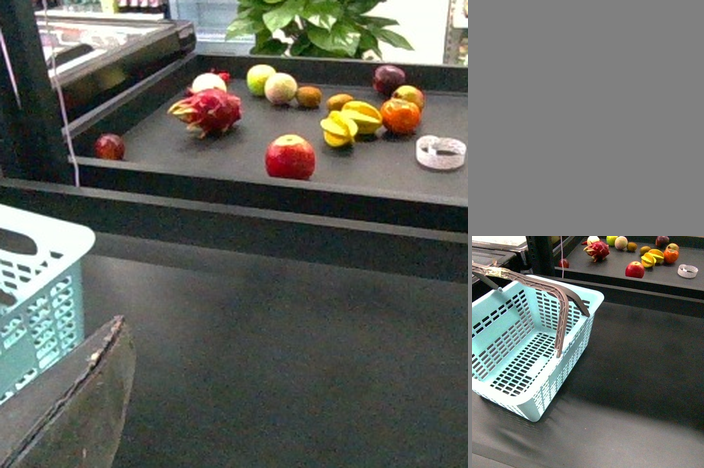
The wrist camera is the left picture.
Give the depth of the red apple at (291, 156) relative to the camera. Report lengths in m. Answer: Approximately 0.998 meters
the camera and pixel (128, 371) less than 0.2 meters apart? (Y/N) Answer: Y
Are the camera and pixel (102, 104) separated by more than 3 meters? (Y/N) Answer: N
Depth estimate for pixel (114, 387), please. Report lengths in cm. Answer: Approximately 9.3 centimeters
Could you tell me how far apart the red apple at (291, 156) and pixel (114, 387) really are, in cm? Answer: Approximately 92.8 centimeters
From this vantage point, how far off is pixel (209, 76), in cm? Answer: Approximately 134.9 centimeters
